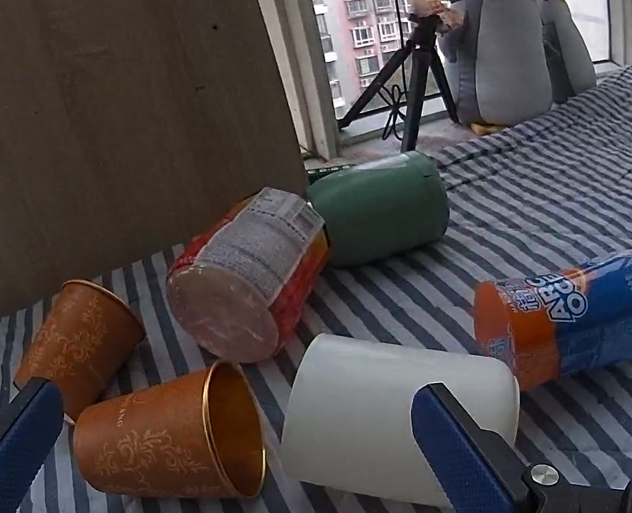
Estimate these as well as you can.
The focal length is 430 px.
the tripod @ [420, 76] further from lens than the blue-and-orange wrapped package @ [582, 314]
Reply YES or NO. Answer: YES
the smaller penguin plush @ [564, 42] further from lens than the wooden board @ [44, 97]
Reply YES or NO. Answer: YES
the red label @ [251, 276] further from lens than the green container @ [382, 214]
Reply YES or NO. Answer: NO
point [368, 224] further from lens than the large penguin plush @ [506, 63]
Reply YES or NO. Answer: NO
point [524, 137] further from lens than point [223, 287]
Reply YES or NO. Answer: YES
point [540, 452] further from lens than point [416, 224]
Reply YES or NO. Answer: NO
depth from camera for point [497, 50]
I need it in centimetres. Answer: 51.0cm from the camera.
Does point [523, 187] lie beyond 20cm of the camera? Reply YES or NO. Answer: YES
